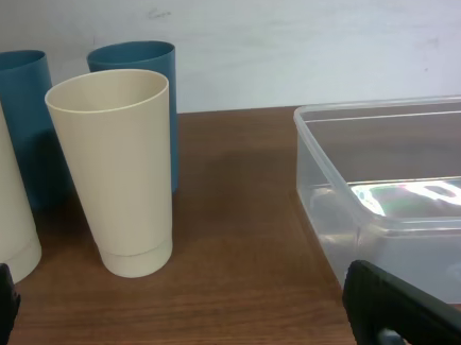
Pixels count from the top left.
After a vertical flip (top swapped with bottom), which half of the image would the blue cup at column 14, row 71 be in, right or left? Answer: Left
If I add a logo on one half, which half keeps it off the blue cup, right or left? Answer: Right
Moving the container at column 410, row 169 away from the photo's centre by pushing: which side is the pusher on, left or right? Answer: Left
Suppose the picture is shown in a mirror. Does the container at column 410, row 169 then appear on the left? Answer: Yes
